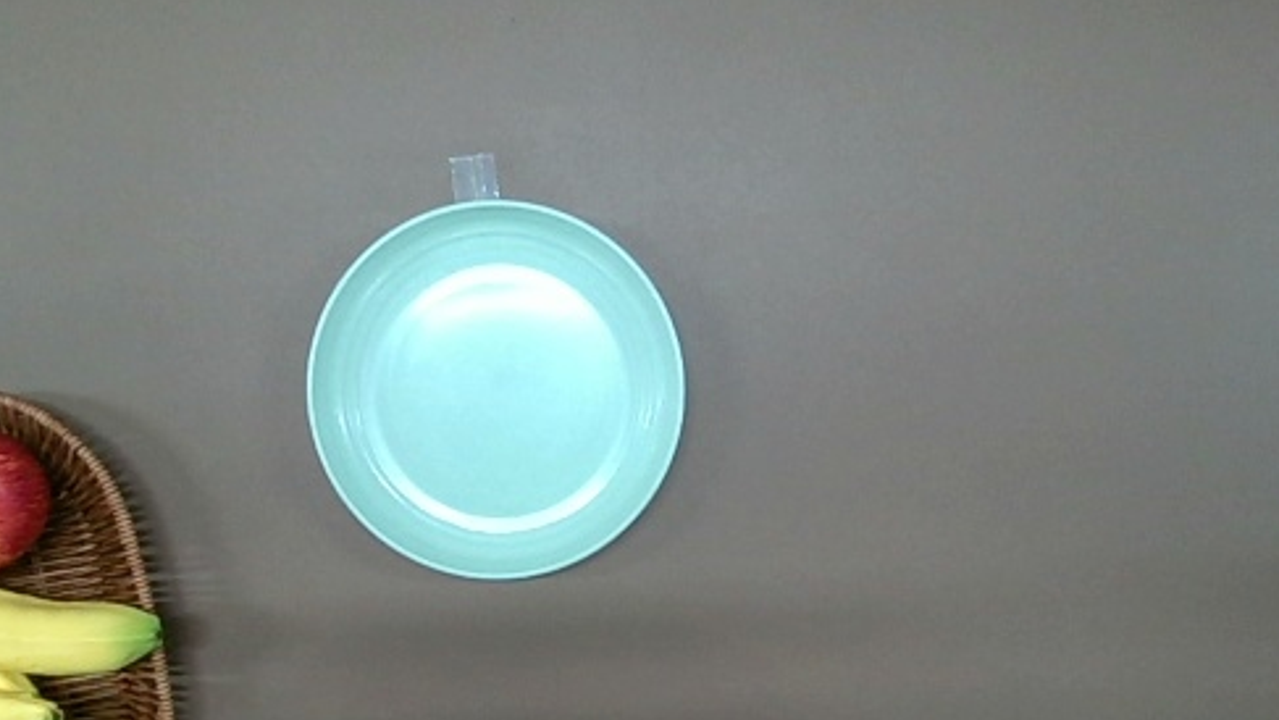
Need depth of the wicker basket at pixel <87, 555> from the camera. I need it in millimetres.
561
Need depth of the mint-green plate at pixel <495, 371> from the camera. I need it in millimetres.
550
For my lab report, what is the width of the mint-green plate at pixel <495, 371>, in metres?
0.198
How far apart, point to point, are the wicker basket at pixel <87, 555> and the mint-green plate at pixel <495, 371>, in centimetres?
24.7
